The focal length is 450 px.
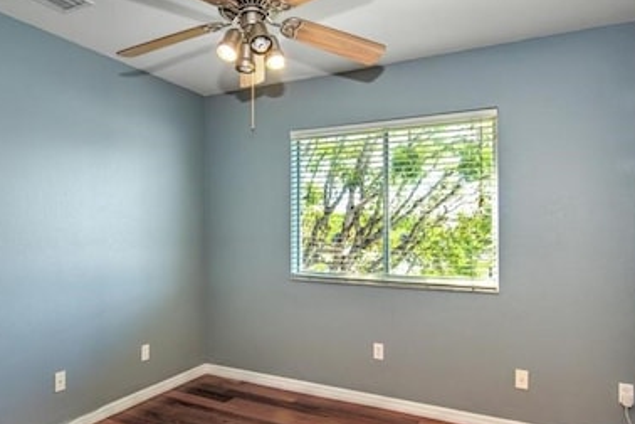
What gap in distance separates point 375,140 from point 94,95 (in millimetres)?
1980

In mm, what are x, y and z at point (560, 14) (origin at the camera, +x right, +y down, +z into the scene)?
(1304, -1061, 2644)

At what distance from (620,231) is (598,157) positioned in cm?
44

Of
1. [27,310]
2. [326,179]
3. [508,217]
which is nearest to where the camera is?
[27,310]

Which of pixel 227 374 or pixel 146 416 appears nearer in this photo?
pixel 146 416

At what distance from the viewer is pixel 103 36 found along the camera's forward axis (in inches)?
109

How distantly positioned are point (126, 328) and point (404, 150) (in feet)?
7.82

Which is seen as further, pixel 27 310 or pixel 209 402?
pixel 209 402

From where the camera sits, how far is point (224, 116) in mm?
3945

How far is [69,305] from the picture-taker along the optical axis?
108 inches

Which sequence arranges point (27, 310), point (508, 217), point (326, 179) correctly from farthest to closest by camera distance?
point (326, 179)
point (508, 217)
point (27, 310)

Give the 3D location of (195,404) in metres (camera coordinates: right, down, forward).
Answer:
(-0.92, 1.44, 3.21)

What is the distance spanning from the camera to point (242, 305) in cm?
380

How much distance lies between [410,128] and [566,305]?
150cm

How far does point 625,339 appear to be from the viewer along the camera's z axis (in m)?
2.68

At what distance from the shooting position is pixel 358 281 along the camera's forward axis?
3.37m

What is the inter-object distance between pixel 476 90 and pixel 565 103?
1.70 feet

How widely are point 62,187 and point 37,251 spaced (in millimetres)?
432

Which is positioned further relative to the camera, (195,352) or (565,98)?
(195,352)

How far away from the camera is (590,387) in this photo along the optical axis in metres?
2.73

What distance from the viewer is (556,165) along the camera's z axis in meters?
2.88

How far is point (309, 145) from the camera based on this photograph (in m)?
3.64

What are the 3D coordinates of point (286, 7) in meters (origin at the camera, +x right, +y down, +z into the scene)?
(-0.13, -0.79, 1.81)
